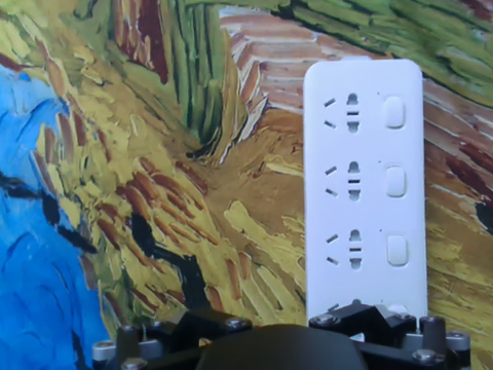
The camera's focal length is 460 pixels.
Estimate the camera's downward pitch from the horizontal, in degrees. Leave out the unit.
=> 85
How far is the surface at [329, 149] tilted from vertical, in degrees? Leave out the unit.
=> 88
